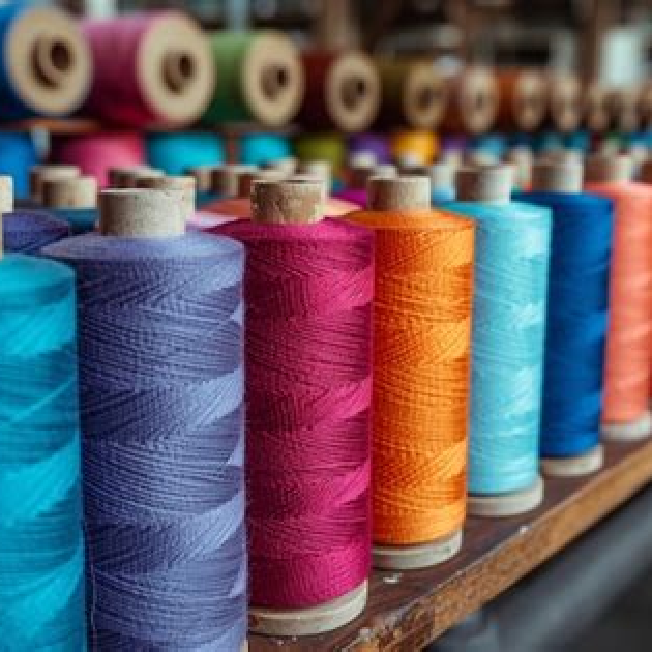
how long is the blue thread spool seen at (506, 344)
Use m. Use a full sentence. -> The estimated length of the blue thread spool seen at (506, 344) is 0.141 meters.
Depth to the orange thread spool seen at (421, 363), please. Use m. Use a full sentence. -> The orange thread spool seen at (421, 363) sits 0.578 meters from the camera.
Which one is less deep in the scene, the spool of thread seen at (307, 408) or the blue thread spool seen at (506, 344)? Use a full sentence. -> Between the spool of thread seen at (307, 408) and the blue thread spool seen at (506, 344), the lens is nearest to the spool of thread.
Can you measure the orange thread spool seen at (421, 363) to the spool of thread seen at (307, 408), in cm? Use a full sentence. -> From the orange thread spool seen at (421, 363) to the spool of thread seen at (307, 408) it is 6.5 centimeters.
